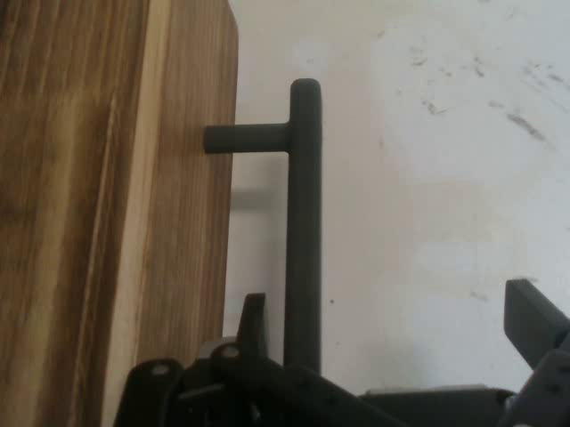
Ranking the wooden drawer box located at 107,213 and the surface at 381,242 by distance from the camera, which comes out farther? Return JSON. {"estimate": "surface at 381,242"}
what is distance of the surface at 375,284 to the camera
In centimeters, please. Return JSON. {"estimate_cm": 28.9}
Give a pixel on a handle, and its distance along the optical axis in centimeters. Return JSON. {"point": [303, 231], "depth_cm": 23.4}
